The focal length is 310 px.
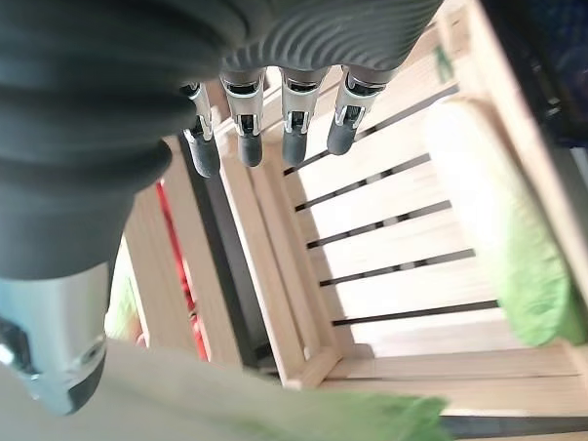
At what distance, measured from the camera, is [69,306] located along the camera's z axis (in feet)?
0.20

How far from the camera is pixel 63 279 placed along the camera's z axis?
0.187 ft

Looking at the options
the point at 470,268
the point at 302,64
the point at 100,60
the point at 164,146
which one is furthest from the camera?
the point at 470,268

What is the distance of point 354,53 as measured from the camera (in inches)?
3.51

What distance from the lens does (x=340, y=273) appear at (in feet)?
1.94

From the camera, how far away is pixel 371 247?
562 mm

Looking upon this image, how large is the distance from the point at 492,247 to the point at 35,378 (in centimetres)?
45.1

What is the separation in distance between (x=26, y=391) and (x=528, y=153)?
466 mm

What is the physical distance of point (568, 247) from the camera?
341 mm

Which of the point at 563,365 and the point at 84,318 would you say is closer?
the point at 84,318

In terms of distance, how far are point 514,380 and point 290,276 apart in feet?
1.07

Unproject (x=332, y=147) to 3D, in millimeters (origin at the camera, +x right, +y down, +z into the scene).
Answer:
(23, -44, 193)

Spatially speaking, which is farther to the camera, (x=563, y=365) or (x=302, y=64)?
(x=563, y=365)

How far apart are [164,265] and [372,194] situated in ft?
1.18

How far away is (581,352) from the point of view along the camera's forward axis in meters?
0.34

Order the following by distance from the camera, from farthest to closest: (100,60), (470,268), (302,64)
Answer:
(470,268) > (302,64) > (100,60)

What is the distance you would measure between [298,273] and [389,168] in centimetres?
23.9

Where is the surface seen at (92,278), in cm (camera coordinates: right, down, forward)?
(-4.2, 1.2, 6.2)

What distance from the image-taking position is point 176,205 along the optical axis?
487 millimetres

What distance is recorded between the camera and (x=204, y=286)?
475 millimetres

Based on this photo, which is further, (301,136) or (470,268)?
(470,268)

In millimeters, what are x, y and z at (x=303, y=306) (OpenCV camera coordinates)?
(17, 154, 548)

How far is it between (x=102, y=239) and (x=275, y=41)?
0.193 feet
